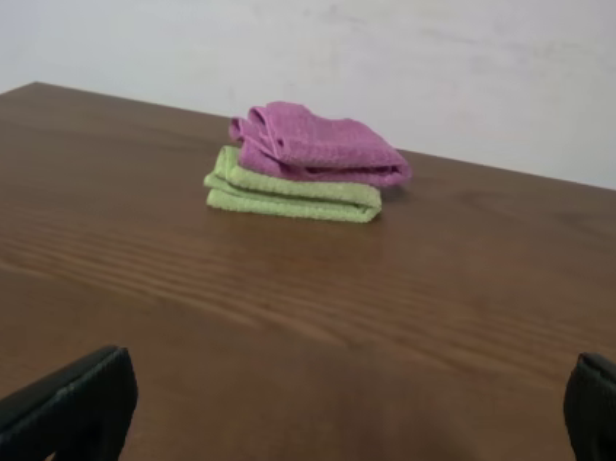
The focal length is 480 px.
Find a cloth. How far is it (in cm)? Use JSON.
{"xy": [254, 192], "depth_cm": 43.7}
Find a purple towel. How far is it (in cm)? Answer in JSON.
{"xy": [303, 147], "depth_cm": 42.2}
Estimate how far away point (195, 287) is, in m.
0.353
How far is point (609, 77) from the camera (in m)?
0.570
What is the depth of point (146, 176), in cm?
48.2
